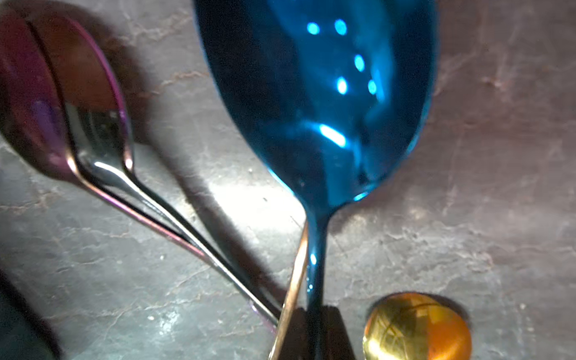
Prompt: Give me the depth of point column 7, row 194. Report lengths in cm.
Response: 13.8 cm or so.

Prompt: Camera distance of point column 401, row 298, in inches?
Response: Close to 4.8 in.

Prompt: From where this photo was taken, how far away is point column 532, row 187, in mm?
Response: I'd say 90 mm.

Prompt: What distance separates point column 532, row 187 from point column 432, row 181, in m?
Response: Straight line: 0.034 m.

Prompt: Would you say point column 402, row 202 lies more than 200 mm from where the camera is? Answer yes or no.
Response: no

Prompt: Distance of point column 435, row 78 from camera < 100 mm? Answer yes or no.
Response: yes

